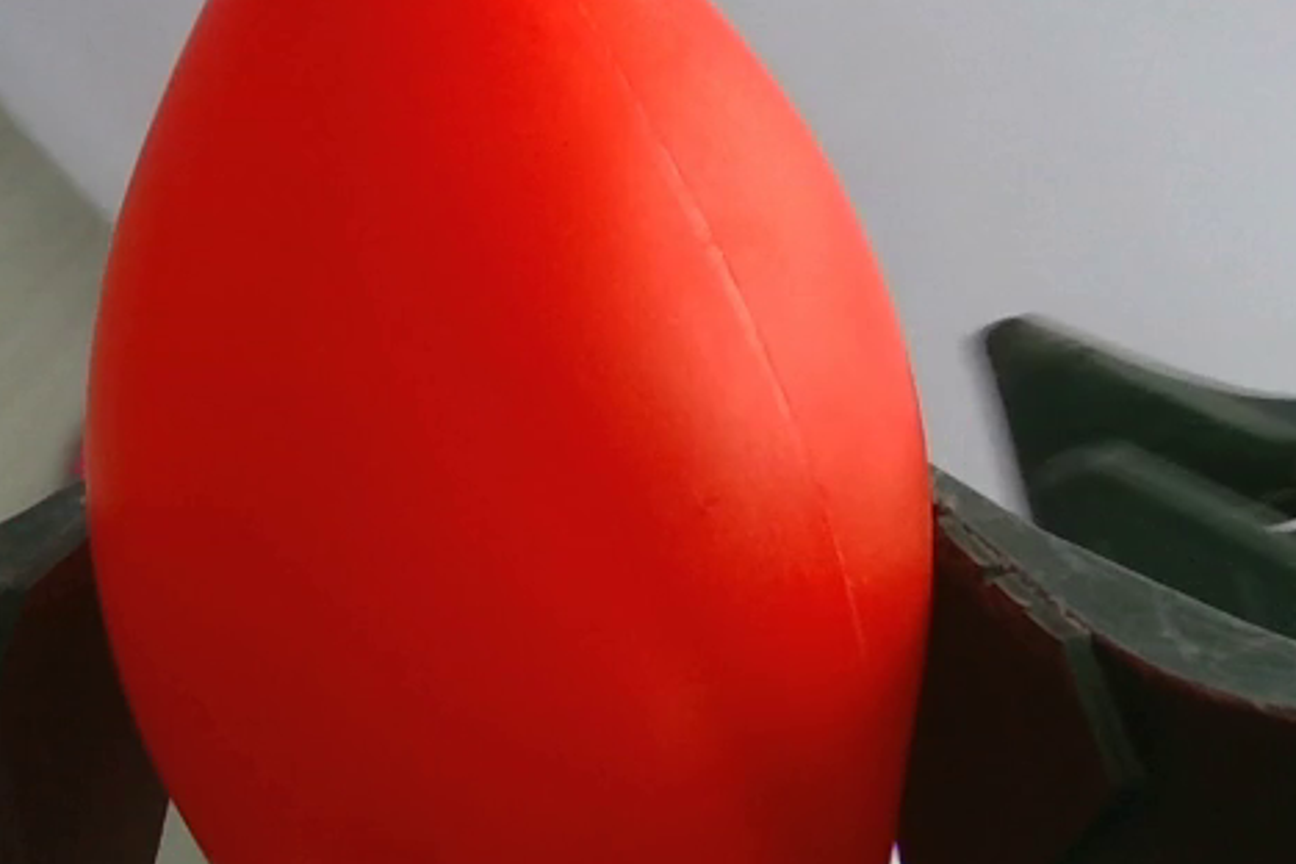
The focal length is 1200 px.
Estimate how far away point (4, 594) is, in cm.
8.9
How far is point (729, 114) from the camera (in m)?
0.077
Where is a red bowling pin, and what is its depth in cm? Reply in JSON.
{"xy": [508, 483], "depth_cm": 7.2}
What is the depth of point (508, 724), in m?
0.074
